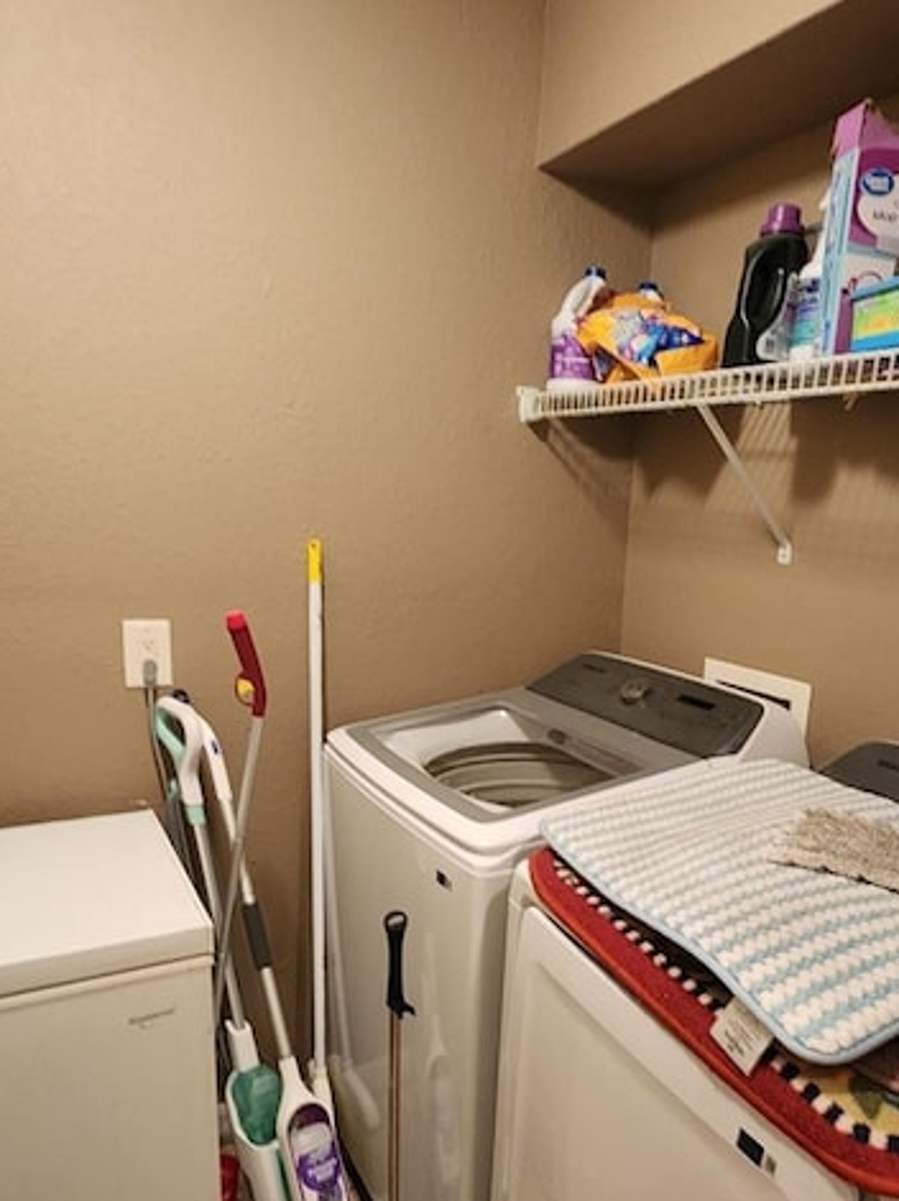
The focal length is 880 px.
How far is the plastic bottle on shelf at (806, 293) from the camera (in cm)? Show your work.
Edge pixels: (821, 226), (810, 358)
True size ≈ 19.5 cm
Size in the image = sqrt((821 - 810)^2 + (358 - 226)^2) = 132 px
Depth = focal length * true size / size in the image = 880 * 19.5 / 132 = 130.0 cm
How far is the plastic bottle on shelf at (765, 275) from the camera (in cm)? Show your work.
Edge pixels: (789, 202), (748, 366)
True size ≈ 26.7 cm
Size in the image = sqrt((789 - 748)^2 + (366 - 202)^2) = 169 px
Depth = focal length * true size / size in the image = 880 * 26.7 / 169 = 139.0 cm
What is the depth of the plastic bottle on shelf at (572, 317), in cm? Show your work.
Edge pixels: (587, 268), (569, 386)
True size ≈ 23.8 cm
Size in the image = sqrt((587 - 569)^2 + (386 - 268)^2) = 119 px
Depth = focal length * true size / size in the image = 880 * 23.8 / 119 = 176.0 cm
